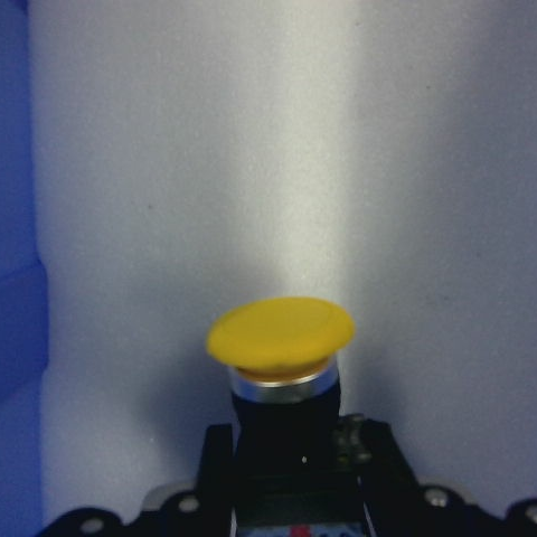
the yellow-capped button relative to the jaws, all three axes please Roughly 0.7 cm left, 4.1 cm up and 1.4 cm back.
